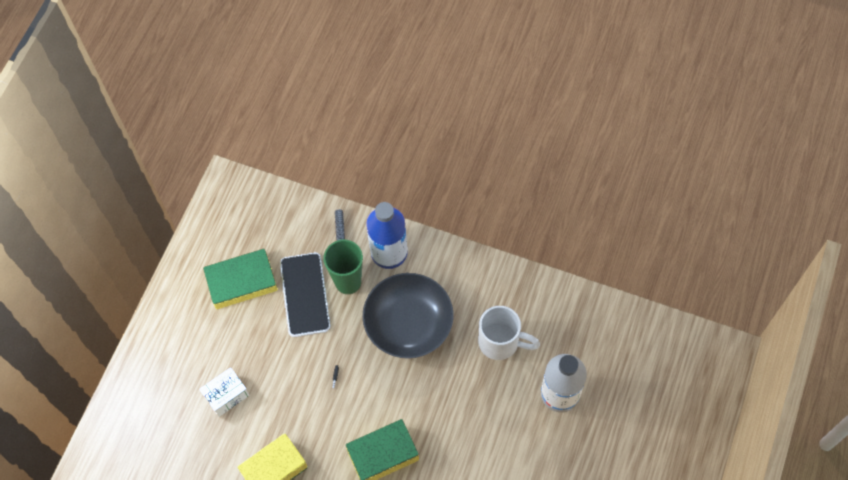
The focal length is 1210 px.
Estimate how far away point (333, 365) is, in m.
2.05
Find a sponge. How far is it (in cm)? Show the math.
Position in the image: (382, 451)
Endpoints: (353, 465), (411, 439)
Span in the image = √((411 - 353)² + (465 - 439)²) = 64 px
Real span ≈ 10.2 cm
Distance from the camera = focal length · real span / span in the image = 1210 · 10.2 / 64 = 192.8 cm
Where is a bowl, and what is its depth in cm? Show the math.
Position in the image: (407, 315)
Endpoints: (376, 346), (438, 284)
Span in the image = √((438 - 376)² + (346 - 284)²) = 88 px
Real span ≈ 15.1 cm
Distance from the camera = focal length · real span / span in the image = 1210 · 15.1 / 88 = 207.6 cm
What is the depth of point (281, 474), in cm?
193.7
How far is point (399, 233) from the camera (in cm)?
201.2
